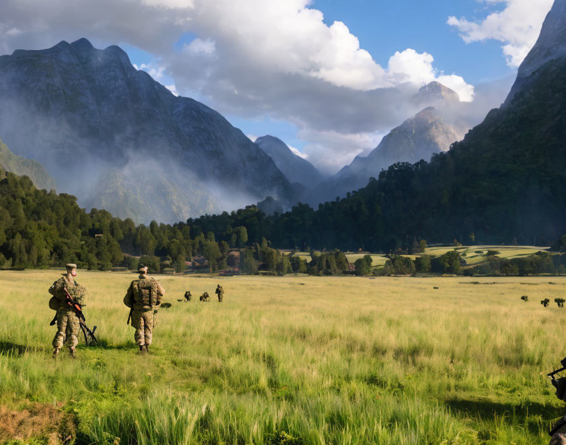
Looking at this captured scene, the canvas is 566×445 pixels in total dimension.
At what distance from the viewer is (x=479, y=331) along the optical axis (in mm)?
13326

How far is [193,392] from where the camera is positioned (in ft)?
23.9

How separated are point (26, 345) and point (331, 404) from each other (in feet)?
27.4

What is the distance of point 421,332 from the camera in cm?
1315

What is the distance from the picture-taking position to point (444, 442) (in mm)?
4689

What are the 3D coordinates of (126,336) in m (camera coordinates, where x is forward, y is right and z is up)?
(11.63, -4.67, -3.43)

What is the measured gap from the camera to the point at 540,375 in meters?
8.60

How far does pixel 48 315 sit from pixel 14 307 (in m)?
2.87

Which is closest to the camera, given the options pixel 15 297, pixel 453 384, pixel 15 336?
pixel 453 384

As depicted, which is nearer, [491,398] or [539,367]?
[491,398]

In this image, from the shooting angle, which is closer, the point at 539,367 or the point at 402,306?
the point at 539,367

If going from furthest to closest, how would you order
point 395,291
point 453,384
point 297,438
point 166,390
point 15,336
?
point 395,291 → point 15,336 → point 453,384 → point 166,390 → point 297,438

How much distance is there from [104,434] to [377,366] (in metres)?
6.29

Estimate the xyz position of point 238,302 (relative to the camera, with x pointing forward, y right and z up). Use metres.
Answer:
(25.10, -2.89, -5.20)

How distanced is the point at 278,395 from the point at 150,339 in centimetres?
488

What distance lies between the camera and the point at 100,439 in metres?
4.89

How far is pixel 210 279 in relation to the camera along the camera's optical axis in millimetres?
67287

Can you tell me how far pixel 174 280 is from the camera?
197 ft

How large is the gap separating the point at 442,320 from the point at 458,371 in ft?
25.2

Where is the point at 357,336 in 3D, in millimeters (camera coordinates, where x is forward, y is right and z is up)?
(12484, 2394, -3650)

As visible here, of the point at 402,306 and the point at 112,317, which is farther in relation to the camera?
the point at 402,306

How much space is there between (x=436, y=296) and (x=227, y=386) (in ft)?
109

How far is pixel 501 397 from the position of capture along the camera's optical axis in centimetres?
755
